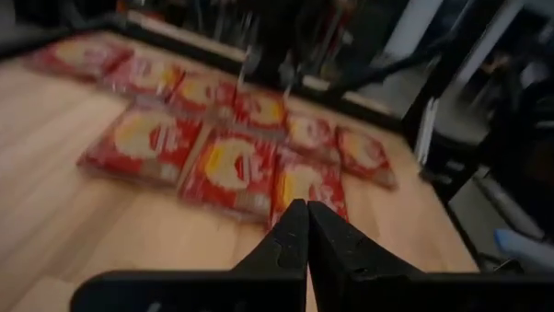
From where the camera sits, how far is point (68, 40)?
0.54 meters

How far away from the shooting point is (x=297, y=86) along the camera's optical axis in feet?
2.20

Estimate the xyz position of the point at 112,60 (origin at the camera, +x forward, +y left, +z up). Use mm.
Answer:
(538, 293, 171)

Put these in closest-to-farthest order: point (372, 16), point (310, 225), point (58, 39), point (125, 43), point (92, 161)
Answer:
point (310, 225)
point (92, 161)
point (58, 39)
point (125, 43)
point (372, 16)

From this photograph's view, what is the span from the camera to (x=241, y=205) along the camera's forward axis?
0.34 meters

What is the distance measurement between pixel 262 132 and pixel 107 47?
348mm

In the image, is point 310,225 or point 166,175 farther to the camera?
point 166,175

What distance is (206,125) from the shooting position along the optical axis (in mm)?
463

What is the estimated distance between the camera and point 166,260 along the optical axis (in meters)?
0.26

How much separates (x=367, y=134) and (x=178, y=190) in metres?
0.45

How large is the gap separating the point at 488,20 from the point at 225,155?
0.62 meters

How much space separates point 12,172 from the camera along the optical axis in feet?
0.93

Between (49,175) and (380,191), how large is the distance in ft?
1.42

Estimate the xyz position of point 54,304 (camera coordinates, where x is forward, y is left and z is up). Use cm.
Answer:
(20.8, 15.7, -10.5)

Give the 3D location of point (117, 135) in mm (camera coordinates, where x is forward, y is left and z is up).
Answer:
(372, 198, 25)

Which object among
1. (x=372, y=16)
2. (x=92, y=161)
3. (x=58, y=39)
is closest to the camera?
(x=92, y=161)

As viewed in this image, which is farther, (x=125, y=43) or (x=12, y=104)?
(x=125, y=43)

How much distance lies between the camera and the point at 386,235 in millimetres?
390

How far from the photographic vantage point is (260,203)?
14.04 inches

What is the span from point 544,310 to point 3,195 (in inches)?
14.02

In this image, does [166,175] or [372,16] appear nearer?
[166,175]

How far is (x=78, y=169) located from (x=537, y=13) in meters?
4.42

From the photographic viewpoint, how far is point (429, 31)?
13.714 ft
